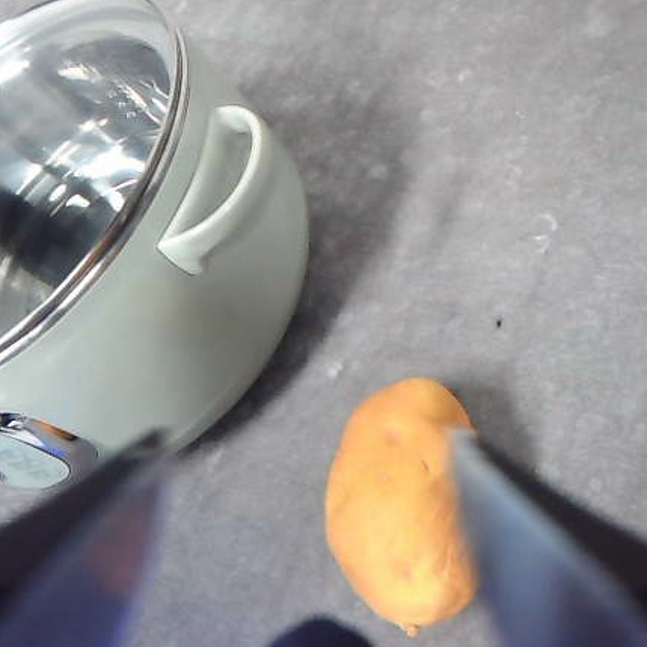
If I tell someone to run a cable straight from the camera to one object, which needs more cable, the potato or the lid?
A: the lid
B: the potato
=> A
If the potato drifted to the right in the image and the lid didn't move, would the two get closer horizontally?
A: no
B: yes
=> A
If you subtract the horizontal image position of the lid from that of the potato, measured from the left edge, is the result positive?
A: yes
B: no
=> A
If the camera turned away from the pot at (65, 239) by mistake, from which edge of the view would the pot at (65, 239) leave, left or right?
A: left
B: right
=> A
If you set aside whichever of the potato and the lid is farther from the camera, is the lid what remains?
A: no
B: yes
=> A
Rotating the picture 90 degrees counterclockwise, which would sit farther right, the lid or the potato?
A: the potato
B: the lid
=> A
